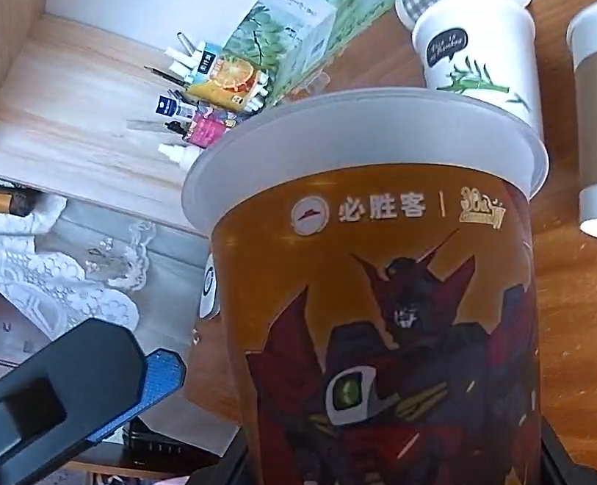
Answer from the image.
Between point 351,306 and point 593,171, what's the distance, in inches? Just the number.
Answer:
4.4
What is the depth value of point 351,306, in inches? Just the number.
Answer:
2.8
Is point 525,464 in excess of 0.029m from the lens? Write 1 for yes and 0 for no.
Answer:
1
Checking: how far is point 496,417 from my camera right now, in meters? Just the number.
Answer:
0.069
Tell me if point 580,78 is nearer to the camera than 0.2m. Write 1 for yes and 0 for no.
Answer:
1
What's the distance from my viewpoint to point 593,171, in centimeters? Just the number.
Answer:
13.0
